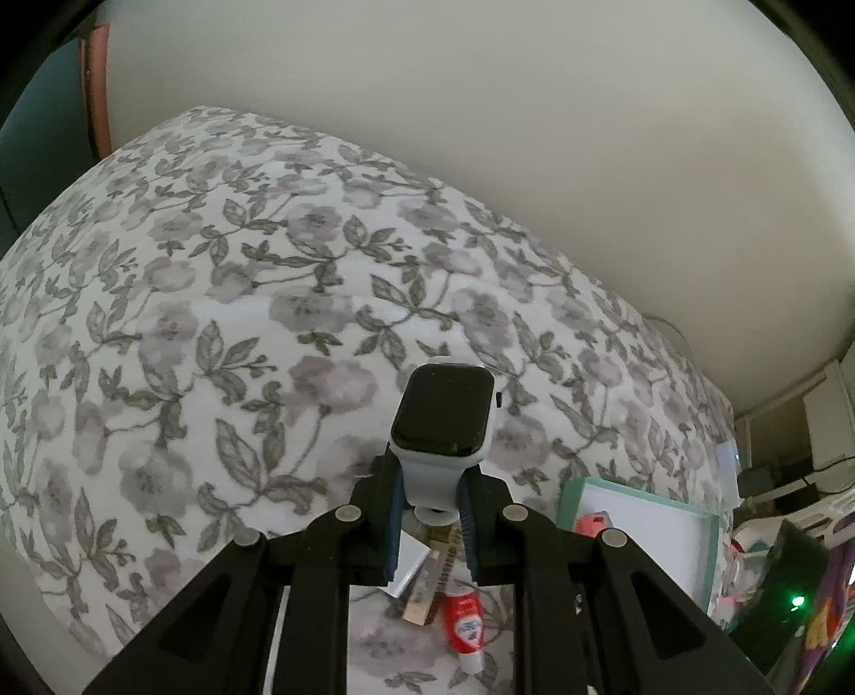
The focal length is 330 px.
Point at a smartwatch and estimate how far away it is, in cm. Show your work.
Pixel: (449, 401)
Endpoints: (393, 423), (484, 456)
Size in pixels = √((484 - 393)² + (456 - 423)²) = 97 px
Physical size ≈ 3.1 cm
Distance = focal length × physical size / size in pixels = 330 × 3.1 / 97 = 10.5 cm
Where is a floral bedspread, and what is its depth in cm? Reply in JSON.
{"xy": [220, 312], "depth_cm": 24.6}
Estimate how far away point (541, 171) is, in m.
0.376
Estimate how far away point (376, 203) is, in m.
0.364
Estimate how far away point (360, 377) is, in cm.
25.8
